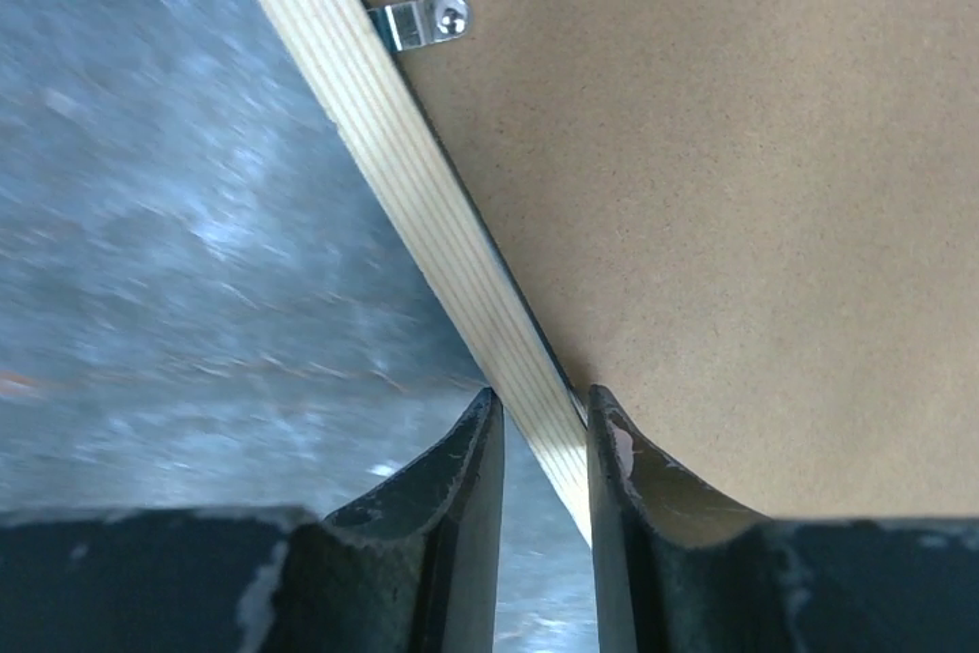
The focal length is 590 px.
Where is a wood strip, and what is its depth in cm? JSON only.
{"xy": [325, 30], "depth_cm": 10.7}
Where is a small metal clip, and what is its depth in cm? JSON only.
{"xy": [418, 30], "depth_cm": 11.7}
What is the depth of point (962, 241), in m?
0.17
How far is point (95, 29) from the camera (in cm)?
10.7
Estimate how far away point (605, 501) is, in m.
0.10
